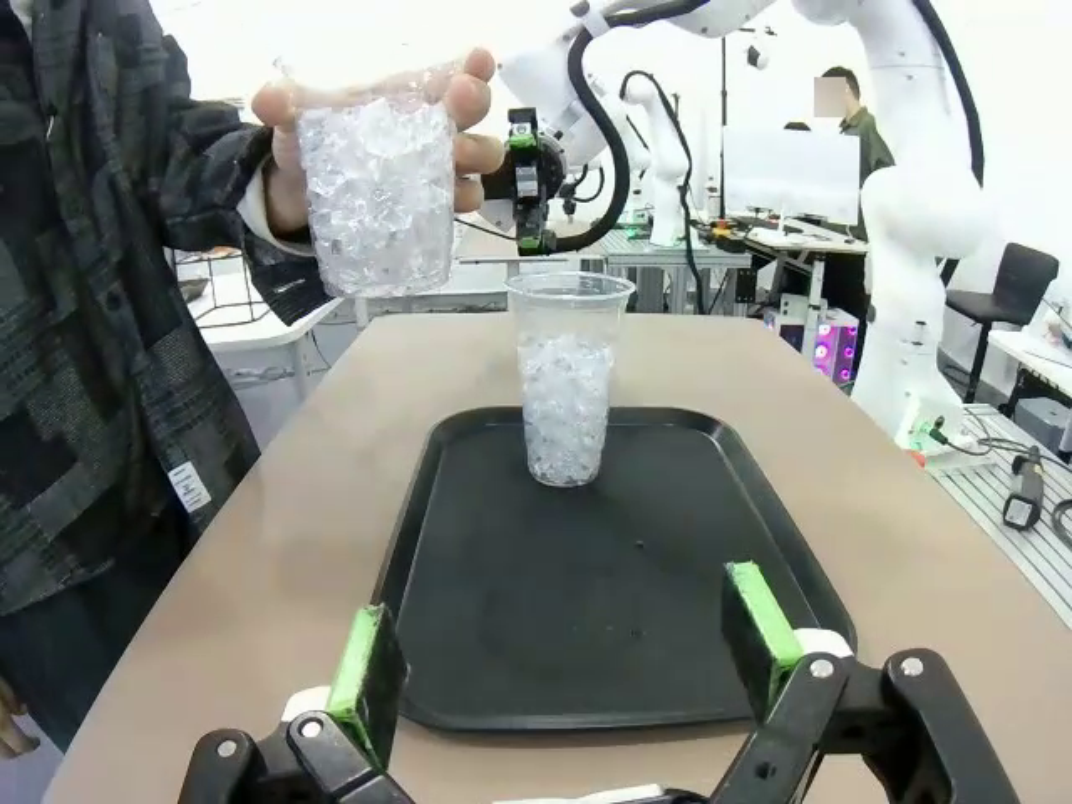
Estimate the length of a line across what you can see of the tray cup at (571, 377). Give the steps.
True size ≈ 16.3 cm
Opposite edges: (571, 272), (571, 486)
Size in pixels = 486 − 272 = 214 px
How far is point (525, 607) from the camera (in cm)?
33.9
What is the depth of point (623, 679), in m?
0.289
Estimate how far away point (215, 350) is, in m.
0.824
